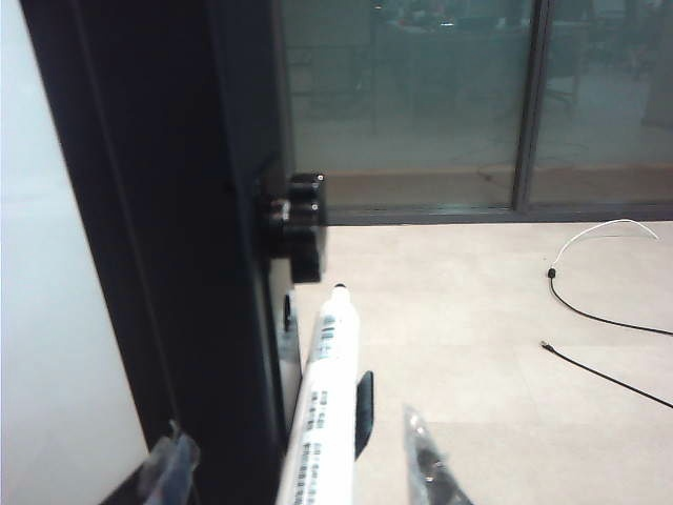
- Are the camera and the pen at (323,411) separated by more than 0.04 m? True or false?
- True.
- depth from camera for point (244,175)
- 0.08 m.
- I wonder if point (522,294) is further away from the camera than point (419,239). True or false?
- False.
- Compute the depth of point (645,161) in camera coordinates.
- 2.02 m.
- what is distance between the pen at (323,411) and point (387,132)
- 1.99 m.
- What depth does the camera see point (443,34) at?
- 1.84 m.
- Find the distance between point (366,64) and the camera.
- 1.90 m.
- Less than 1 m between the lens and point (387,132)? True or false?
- False.
